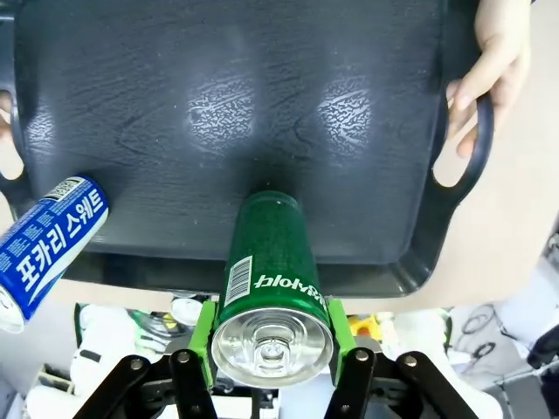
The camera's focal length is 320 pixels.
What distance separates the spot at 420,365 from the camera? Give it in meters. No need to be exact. 0.09
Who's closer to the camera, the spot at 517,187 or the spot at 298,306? spot at 298,306
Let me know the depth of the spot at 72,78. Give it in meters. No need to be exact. 0.23
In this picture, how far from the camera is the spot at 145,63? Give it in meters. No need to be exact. 0.24
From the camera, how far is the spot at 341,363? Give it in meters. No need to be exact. 0.10
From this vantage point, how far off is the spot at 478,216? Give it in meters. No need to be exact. 0.46
